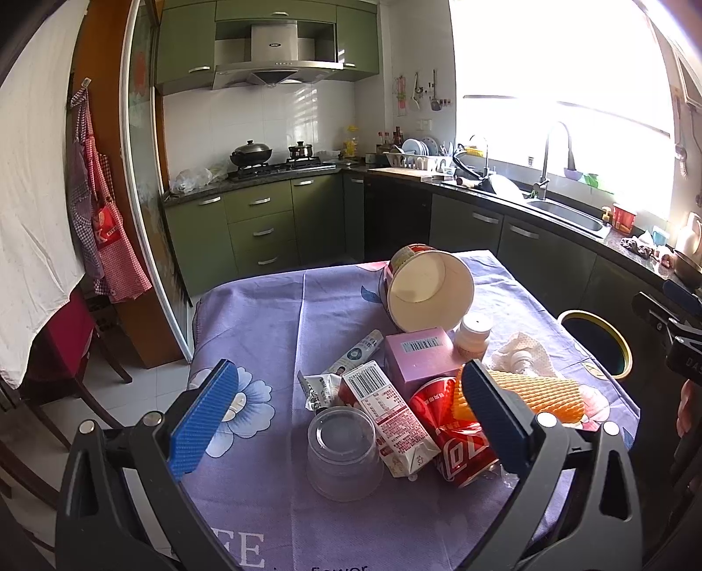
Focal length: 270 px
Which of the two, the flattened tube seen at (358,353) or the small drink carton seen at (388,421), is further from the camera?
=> flattened tube
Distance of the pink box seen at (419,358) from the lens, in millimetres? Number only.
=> 291
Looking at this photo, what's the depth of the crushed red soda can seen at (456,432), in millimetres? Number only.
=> 198
